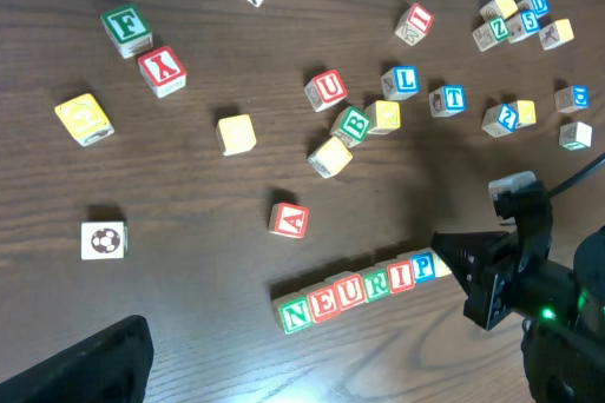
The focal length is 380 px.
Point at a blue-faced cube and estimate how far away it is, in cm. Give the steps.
Position in the image: (400, 84)
Endpoints: (382, 83), (419, 83)
Size in pixels = 419 - 382 = 37 px
Real size ~ 4.2 cm
Distance = focal length * real size / size in pixels = 380 * 4.2 / 37 = 43.1 cm
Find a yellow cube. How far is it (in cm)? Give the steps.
Position in the image: (235, 132)
Endpoints: (232, 116), (239, 152)
Size in pixels = sqrt((239 - 232)**2 + (152 - 116)**2) = 37 px
Real size ~ 3.4 cm
Distance = focal length * real size / size in pixels = 380 * 3.4 / 37 = 34.9 cm
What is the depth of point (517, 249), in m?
0.33
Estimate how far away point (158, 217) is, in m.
0.36
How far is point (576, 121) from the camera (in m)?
0.55
